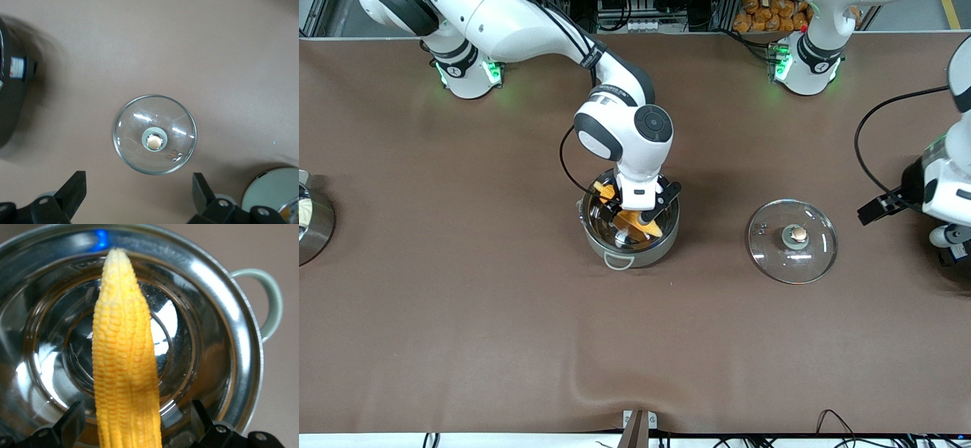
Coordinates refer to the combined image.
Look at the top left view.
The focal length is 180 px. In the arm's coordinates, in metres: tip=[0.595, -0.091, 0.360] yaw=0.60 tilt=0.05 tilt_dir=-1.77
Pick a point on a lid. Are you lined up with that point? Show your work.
Lid: at (155, 135)
Where the gripper would land: (152, 119)
Gap right in the picture ≈ 0.009 m
Gap up in the picture ≈ -0.031 m
Picture right, in the arm's axes = (cos(yaw), sin(yaw)) = (cos(0.60), sin(0.60)) = (0.825, 0.565)
Picture up, in the arm's axes = (-sin(yaw), cos(yaw)) = (-0.565, 0.825)
Move = gap right · picture right + gap up · picture up = 0.009 · (0.825, 0.565) + (-0.031) · (-0.565, 0.825) = (0.025, -0.020) m
Target = tip + move = (0.595, -0.091) + (0.025, -0.020) = (0.620, -0.111) m
Distance to move = √(0.025² + (-0.020)²) = 0.032 m
Lined up (within 0.02 m)? 0.032 ≥ 0.02, so no
